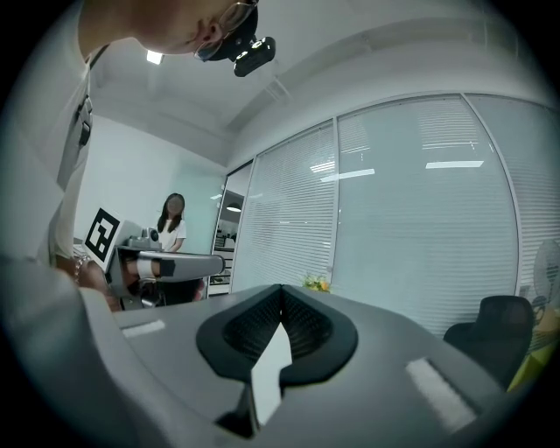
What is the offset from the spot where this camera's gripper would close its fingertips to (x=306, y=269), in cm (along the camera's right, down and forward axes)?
(18.4, 28.2, 75.1)

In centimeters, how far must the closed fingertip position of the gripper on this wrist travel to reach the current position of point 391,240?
73.7

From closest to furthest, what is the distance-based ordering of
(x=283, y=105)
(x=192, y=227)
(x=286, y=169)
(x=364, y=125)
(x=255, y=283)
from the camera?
(x=364, y=125) → (x=255, y=283) → (x=286, y=169) → (x=283, y=105) → (x=192, y=227)

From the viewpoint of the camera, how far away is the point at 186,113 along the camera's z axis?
1.790 m

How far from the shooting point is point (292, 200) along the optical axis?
1.113 metres

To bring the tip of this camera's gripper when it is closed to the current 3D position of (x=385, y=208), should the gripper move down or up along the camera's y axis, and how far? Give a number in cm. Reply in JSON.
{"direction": "up", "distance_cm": 11.9}

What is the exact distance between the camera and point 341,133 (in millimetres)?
918

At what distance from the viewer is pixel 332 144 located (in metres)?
0.969

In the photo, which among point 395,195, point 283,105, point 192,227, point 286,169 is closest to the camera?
point 395,195

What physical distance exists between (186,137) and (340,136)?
2530 mm

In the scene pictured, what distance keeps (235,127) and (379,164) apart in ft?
9.895

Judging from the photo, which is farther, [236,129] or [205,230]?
[236,129]

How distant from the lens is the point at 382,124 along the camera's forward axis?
2.232 feet

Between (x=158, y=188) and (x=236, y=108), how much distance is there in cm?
194.7

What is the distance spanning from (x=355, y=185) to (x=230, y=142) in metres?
2.764

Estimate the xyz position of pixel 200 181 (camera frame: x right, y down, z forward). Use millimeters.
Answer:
(-1405, -689, 2070)

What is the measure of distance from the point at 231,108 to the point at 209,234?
238.6 cm

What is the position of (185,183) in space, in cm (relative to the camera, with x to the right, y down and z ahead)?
(-159.1, -62.3, 187.8)

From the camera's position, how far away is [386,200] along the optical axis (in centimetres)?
62.0

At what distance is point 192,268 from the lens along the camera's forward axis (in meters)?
0.121

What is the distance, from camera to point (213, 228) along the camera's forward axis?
222.2 cm

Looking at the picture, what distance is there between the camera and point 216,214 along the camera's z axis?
7.428 ft

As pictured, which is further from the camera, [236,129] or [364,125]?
[236,129]

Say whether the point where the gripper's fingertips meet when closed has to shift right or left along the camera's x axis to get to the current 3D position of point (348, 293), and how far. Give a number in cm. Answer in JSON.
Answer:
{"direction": "right", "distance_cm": 38.8}

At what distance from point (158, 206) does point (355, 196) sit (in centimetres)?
247.5

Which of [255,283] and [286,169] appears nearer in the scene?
[255,283]

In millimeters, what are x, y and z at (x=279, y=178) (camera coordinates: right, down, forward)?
(-11, -437, 1316)
